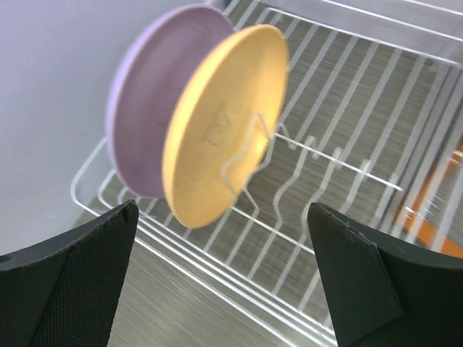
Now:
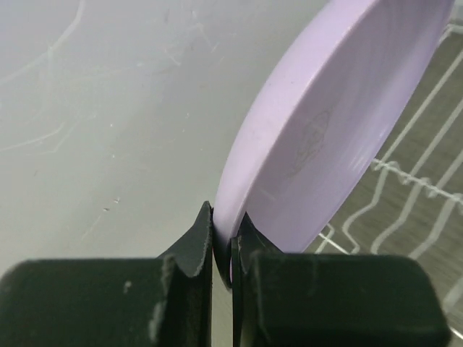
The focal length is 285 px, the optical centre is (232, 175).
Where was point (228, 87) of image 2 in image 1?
[90, 34]
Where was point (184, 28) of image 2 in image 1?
out of view
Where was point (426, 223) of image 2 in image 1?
[285, 165]
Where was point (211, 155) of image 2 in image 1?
[78, 113]
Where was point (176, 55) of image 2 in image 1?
out of view
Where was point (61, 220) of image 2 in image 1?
out of view
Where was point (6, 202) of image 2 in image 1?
out of view
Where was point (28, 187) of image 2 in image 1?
out of view
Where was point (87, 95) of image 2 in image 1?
out of view
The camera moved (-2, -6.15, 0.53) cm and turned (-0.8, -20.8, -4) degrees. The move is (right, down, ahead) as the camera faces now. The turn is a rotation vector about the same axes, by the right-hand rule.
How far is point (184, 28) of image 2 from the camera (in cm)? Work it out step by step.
Match in image 1: out of view, so can't triangulate
Depth ≈ 25.8 cm
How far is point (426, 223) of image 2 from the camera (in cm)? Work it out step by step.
Match in image 1: (285, 165)
Lens distortion: small
Corrected for the turn = (285, 165) rotated by (0.8, 20.8, 4) degrees = (406, 167)
Disparity in y = 167 − 223 = -56 px
Pixels from centre = 167 − 175 = -8 px
Depth = (focal length × move down − pixels from centre × move ahead) ÷ disparity = (285 × (-6.15) − (-8) × 0.53) ÷ (-56) = (-1752.75 − (-4.24)) ÷ (-56) = -1748.51 ÷ (-56) = 31.2 cm
